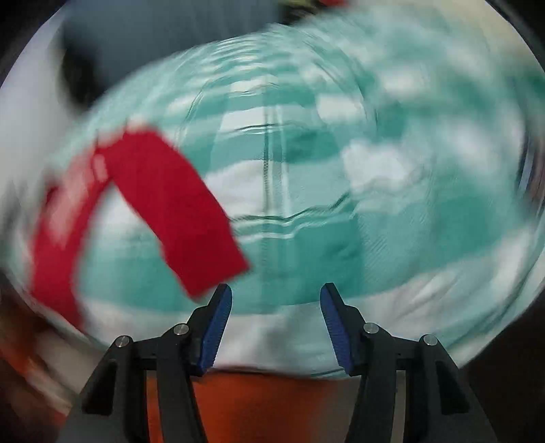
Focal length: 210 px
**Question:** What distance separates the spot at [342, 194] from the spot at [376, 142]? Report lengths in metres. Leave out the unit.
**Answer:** 0.097

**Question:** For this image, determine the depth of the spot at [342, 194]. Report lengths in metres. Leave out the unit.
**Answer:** 0.178

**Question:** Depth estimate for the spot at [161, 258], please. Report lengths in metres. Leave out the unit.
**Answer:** 0.185

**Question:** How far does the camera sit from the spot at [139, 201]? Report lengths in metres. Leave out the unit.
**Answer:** 0.227

